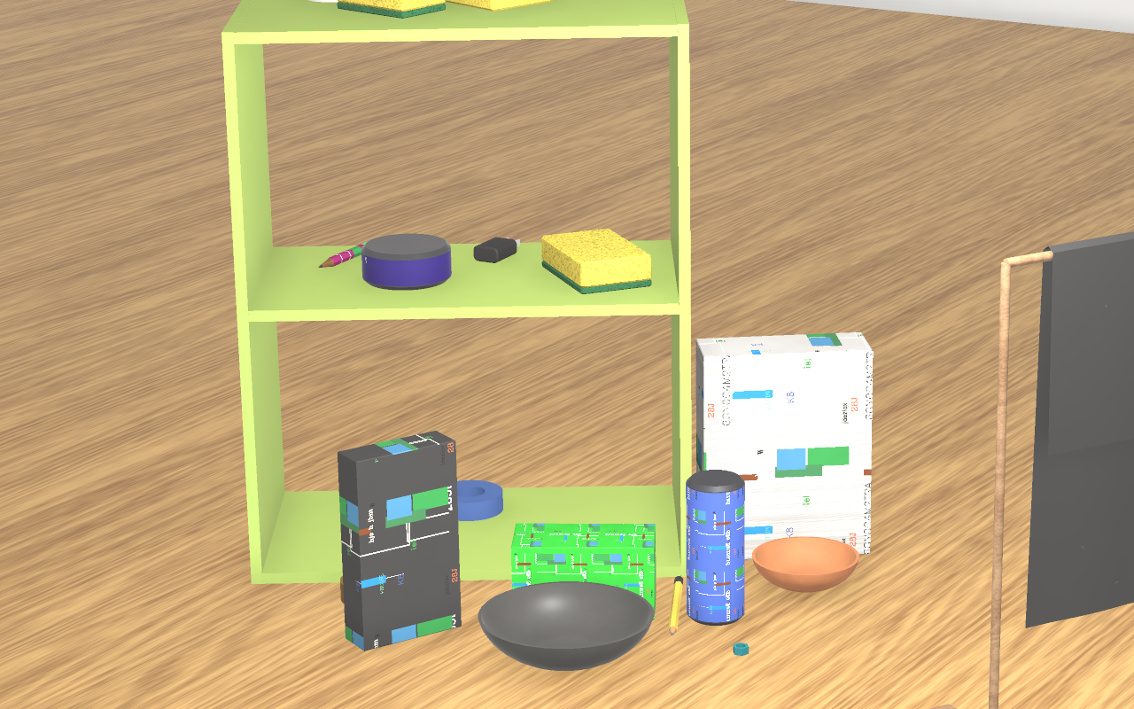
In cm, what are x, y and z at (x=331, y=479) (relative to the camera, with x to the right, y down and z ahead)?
(-24.6, 13.1, 296.9)

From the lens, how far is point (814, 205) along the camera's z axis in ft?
13.290

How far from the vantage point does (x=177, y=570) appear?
107.43 inches

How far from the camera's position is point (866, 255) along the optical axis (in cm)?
378.4

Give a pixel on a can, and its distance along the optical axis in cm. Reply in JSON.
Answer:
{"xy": [406, 261], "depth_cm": 265.7}

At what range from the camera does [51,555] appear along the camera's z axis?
277.3cm

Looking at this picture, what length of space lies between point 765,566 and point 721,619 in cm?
9.0

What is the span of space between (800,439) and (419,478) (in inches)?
15.60

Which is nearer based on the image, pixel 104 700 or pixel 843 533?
pixel 104 700

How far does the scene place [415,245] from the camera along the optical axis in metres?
2.687

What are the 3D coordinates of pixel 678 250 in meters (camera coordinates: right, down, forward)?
(0.102, -0.096, 2.615)

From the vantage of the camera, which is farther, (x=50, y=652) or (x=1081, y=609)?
(x=50, y=652)

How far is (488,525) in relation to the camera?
110.22 inches

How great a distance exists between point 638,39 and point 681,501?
2.706 m

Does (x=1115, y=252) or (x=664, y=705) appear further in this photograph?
(x=664, y=705)

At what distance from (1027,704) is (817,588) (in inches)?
11.30

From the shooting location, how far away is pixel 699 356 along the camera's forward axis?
2.699 m

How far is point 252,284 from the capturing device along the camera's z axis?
2.654 meters
